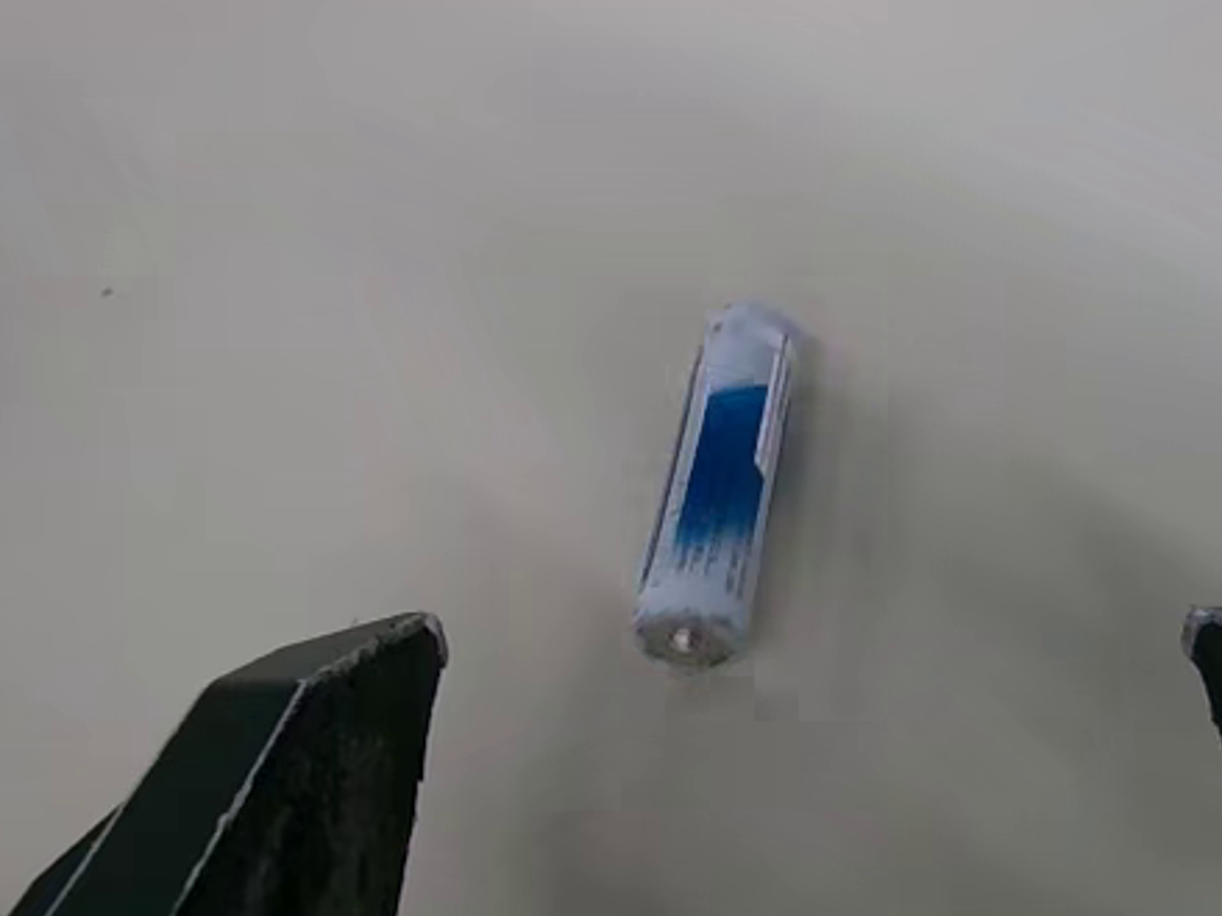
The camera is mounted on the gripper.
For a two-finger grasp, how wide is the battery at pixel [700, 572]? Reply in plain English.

The battery at pixel [700, 572] measures 1.2 cm across.

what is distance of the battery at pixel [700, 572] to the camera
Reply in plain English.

Along the camera's viewing axis, the battery at pixel [700, 572] is 12.1 cm out.

